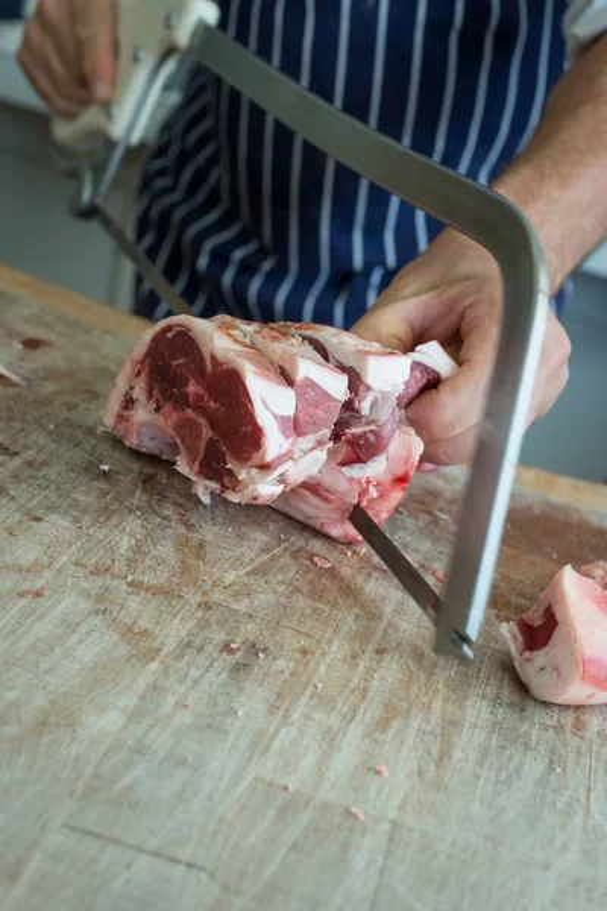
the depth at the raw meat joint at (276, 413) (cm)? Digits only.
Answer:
83.6
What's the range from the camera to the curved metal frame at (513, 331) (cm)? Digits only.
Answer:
79.4
